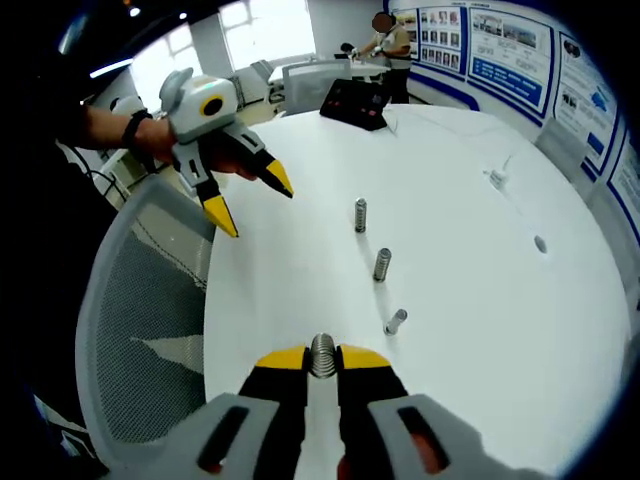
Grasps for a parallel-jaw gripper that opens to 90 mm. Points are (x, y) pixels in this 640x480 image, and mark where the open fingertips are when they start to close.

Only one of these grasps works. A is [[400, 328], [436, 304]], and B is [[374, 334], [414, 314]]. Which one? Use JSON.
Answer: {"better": "B", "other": "finger_hits_object"}

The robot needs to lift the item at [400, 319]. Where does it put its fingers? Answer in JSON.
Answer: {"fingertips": [[381, 331], [408, 317]]}

